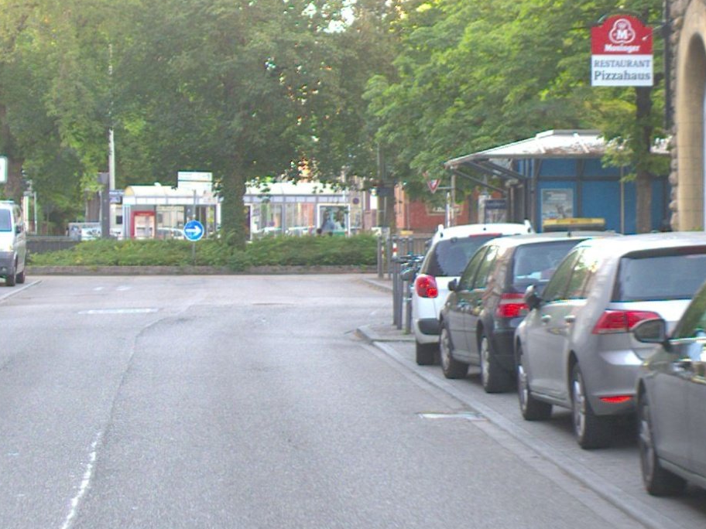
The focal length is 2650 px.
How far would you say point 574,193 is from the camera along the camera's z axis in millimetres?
53270

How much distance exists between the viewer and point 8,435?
19700mm

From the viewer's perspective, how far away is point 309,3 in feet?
262

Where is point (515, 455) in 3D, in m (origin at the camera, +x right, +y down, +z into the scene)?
(1.13, 1.32, 18.49)

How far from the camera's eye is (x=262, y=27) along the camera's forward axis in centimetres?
7775

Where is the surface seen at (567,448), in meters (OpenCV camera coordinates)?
(1.52, 1.29, 18.84)

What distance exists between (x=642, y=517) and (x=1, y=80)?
64.9 meters

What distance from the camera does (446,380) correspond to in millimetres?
27052

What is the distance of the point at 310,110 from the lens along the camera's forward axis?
78.0 m

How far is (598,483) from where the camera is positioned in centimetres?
1665

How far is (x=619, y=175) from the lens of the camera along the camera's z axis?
175 feet

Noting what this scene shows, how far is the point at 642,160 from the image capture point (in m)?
51.2

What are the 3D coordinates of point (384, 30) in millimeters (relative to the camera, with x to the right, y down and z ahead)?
(924, -6926, 78971)
